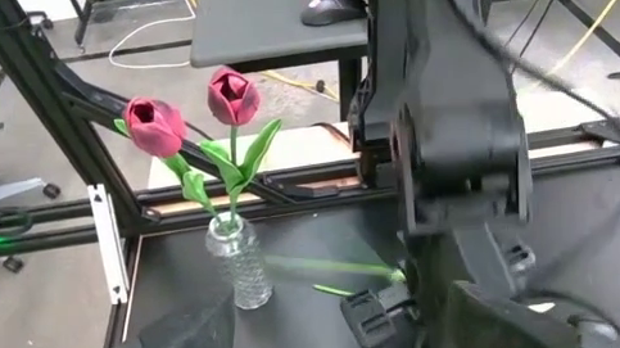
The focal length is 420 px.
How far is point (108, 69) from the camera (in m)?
2.524
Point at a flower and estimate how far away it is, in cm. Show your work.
Location: (234, 98)
Opposite edges: (208, 87), (256, 111)
Span in pixels = sqrt((256 - 208)**2 + (111 - 87)**2) = 54 px
True span ~ 3.3 cm
Depth = focal length * true span / span in pixels = 420 * 3.3 / 54 = 25.7 cm
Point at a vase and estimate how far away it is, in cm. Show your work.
Location: (231, 240)
Opposite edges: (220, 269), (259, 250)
Span in pixels = sqrt((259 - 220)**2 + (269 - 250)**2) = 43 px
True span ~ 4.6 cm
Depth = focal length * true span / span in pixels = 420 * 4.6 / 43 = 44.9 cm
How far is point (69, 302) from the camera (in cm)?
150.1
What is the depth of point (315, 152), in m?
0.676
